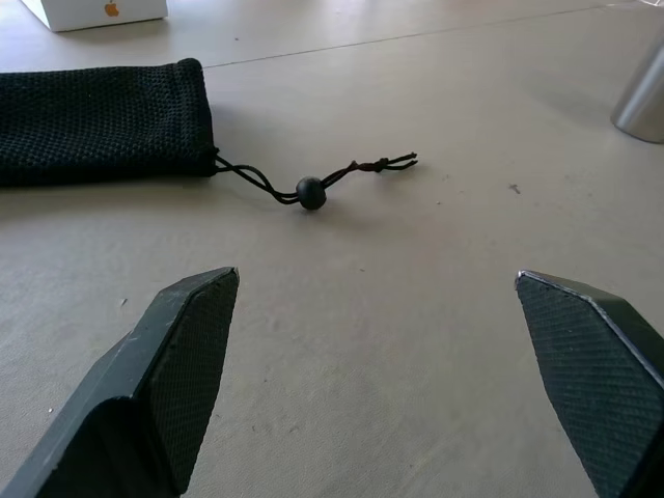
Question: Planning a pinch grasp: is the small bead @ x=312, y=196 narrower than the 30 millimetres finger gap? Yes or no?
Answer: yes

Question: Checking: how far is the small bead @ x=312, y=196 from my camera right now? Tell me briefly.
Answer: Along the camera's viewing axis, the small bead @ x=312, y=196 is 179 millimetres out.

